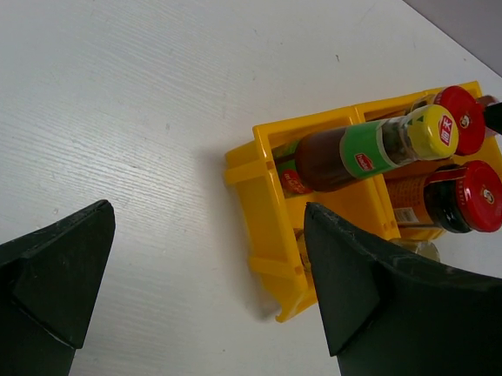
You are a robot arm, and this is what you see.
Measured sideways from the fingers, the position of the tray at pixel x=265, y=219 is 5 centimeters to the right.
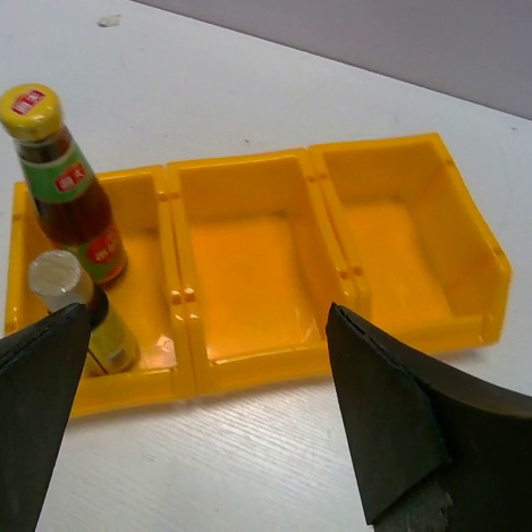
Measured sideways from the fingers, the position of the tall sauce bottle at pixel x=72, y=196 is 9 centimeters to the left.
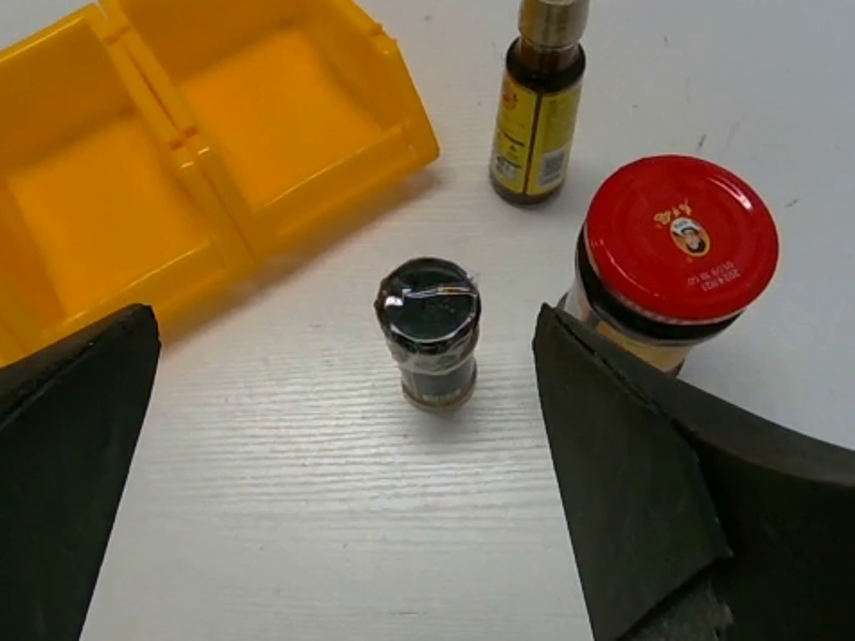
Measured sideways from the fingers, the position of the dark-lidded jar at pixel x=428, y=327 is 3 centimeters to the right.
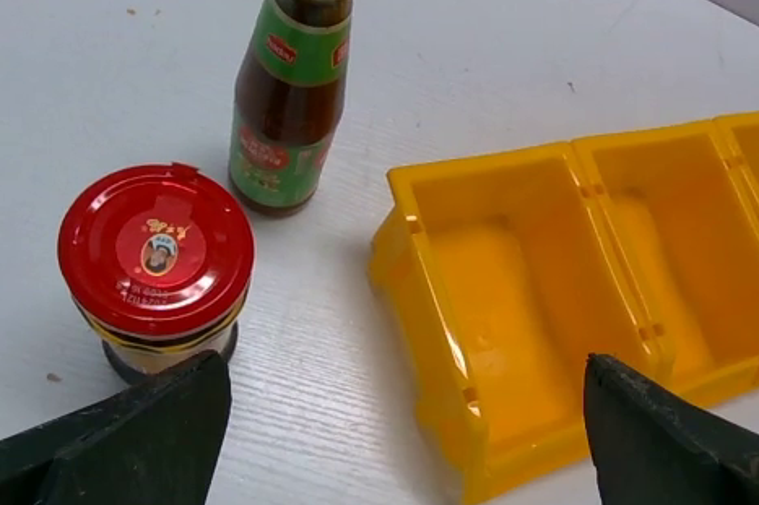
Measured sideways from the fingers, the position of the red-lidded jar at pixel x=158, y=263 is 9 centimeters to the left.
